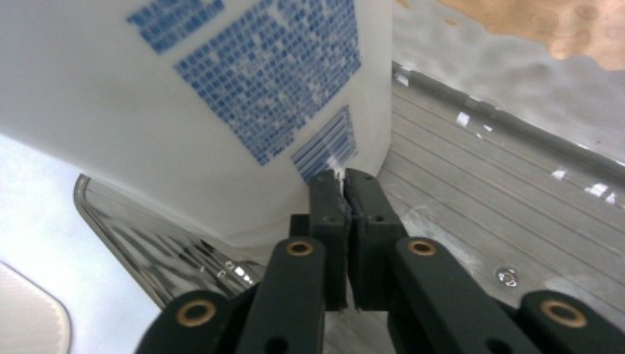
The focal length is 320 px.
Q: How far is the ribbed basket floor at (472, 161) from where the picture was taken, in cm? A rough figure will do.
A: 16 cm
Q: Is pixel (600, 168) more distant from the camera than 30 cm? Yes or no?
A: no
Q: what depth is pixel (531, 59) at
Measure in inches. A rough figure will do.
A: 5 in
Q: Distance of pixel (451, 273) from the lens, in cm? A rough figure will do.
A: 6 cm
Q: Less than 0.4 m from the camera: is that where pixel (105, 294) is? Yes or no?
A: yes
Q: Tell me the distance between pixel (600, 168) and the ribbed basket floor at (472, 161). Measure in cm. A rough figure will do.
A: 5 cm
